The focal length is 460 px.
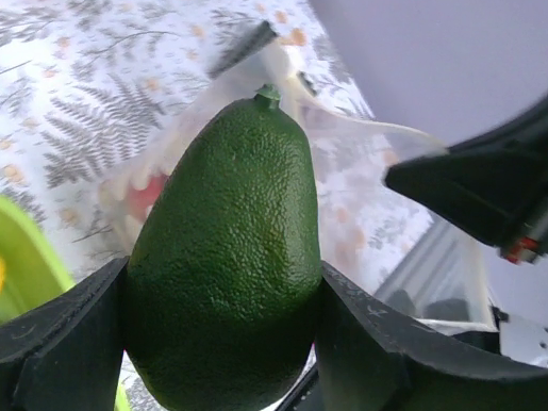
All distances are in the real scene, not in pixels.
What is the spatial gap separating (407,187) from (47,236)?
28.5 centimetres

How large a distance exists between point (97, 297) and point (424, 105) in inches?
28.45

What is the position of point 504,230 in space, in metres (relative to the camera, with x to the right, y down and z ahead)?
(0.136, 0.015, 0.286)

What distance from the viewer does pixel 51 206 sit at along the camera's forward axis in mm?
377

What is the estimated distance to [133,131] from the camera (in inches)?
17.88

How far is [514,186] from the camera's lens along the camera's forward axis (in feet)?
0.91

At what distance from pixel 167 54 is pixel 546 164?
1.306 feet

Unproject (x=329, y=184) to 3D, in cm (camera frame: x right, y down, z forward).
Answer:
(7.3, -2.8, 63.1)

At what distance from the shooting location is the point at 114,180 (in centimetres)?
41.0

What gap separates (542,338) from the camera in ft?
1.53

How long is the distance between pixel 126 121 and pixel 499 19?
51.2 centimetres

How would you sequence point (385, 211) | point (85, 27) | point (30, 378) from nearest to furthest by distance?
1. point (30, 378)
2. point (85, 27)
3. point (385, 211)

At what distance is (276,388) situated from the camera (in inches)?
4.75

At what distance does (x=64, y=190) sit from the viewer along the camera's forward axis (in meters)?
0.39

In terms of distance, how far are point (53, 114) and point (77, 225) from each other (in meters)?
0.11

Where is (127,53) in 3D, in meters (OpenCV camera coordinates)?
(-0.158, -0.163, 0.479)

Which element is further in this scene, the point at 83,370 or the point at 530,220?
the point at 530,220

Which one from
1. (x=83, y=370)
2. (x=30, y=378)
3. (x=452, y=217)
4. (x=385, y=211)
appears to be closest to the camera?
(x=30, y=378)

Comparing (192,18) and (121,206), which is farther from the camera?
(192,18)

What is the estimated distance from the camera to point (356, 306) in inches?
4.11

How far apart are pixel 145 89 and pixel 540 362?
47.4 cm

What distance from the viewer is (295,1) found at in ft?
2.35

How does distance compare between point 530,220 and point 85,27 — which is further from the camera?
point 85,27
